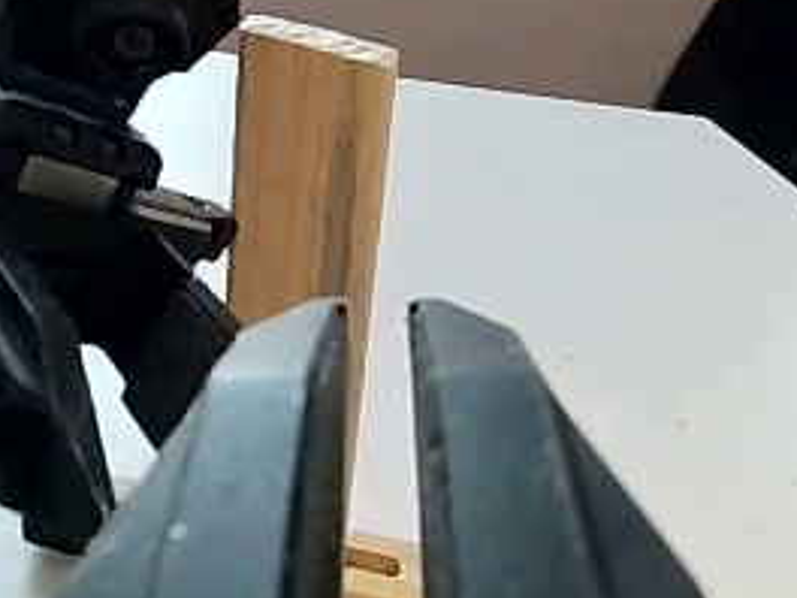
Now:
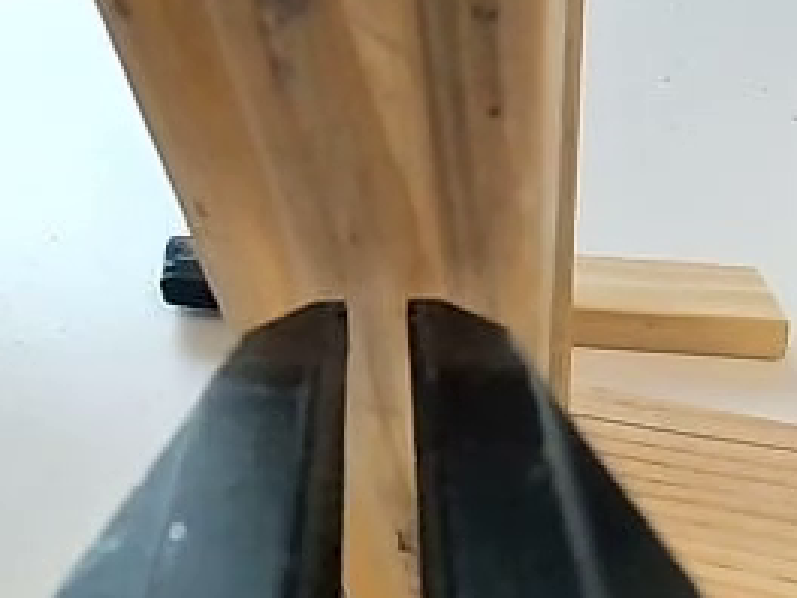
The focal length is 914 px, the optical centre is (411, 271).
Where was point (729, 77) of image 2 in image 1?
[623, 366]
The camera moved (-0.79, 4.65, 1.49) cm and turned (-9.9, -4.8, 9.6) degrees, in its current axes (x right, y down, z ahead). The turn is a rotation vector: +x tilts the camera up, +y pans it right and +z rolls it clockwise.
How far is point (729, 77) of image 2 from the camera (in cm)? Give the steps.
Same point in image 1: (623, 366)
Lens distortion: small
With the camera's turn undone = (623, 366) rotated by (9.9, 4.8, -9.6) degrees = (705, 165)
Shift in y = 165 - 77 = 88 px
Pixels from centre = 165 - 271 = -106 px
Depth = (focal length * move down - pixels from centre * move ahead) / shift = (914 * 4.65 - (-106) * 1.49) / 88 = (4250.1 - (-157.94)) / 88 = 4408.04 / 88 = 50.1 cm
